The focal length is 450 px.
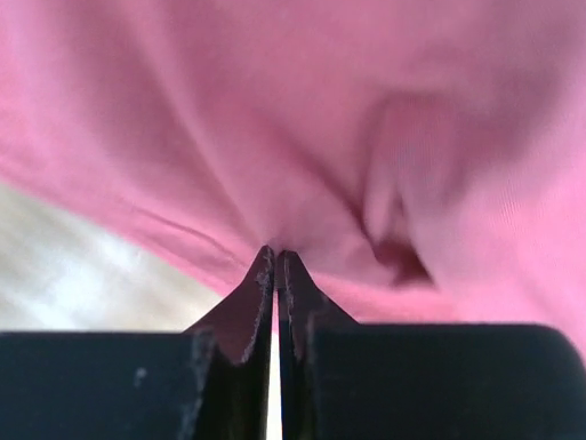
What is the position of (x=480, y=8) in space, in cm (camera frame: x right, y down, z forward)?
(4.9, -5.5, 11.4)

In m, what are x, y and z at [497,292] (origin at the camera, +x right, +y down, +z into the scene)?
(0.073, 0.026, 0.160)

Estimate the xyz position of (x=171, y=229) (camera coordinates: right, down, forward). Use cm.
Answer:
(-4.4, 0.3, 16.2)

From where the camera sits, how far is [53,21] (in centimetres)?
12.0

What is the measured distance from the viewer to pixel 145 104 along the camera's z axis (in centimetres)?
13.5

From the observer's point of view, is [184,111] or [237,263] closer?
[184,111]

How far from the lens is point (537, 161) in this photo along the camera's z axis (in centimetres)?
13.1

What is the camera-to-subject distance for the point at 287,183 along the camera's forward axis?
14.4 cm

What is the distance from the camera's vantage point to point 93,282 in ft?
0.592

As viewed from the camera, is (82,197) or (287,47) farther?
(82,197)

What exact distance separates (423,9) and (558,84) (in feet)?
0.138

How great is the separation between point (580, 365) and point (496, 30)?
0.107 metres

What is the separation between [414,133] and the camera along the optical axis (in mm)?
134

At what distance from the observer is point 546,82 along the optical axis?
4.72 inches

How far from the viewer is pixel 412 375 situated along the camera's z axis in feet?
0.107

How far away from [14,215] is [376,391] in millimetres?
172

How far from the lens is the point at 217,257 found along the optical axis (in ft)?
0.548

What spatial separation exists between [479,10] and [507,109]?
1.12 inches

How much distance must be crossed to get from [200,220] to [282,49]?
0.065 m

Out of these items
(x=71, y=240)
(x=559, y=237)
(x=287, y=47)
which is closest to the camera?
(x=287, y=47)

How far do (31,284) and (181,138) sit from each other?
0.321ft

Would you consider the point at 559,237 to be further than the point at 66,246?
No

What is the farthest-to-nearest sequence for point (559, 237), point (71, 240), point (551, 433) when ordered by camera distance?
point (71, 240) → point (559, 237) → point (551, 433)
